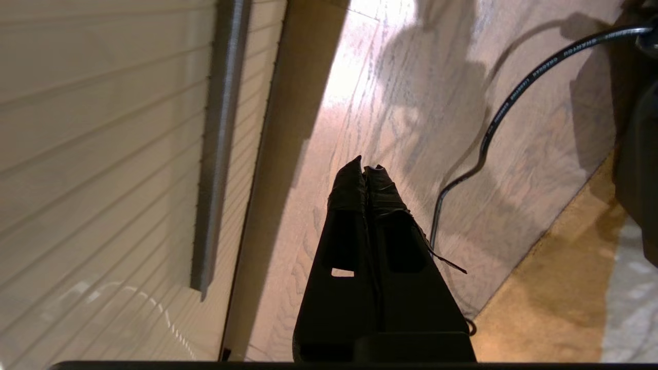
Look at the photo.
What is the true 3D distance from pixel (149,237) to pixel (206,237), in cm? Format: JSON -> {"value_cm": 8.1}
For this image, determine the depth of pixel (206,237). [cm] Format: JSON -> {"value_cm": 30.1}
Need the farther of pixel (451,28) and pixel (123,190) from the camera. Format: JSON -> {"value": "pixel (451,28)"}
I wonder if pixel (610,75) is further away from the camera than pixel (149,237). Format: JSON -> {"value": true}
What's the distance to pixel (130,176) from the camera position, in cm? Format: JSON -> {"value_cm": 17.7}
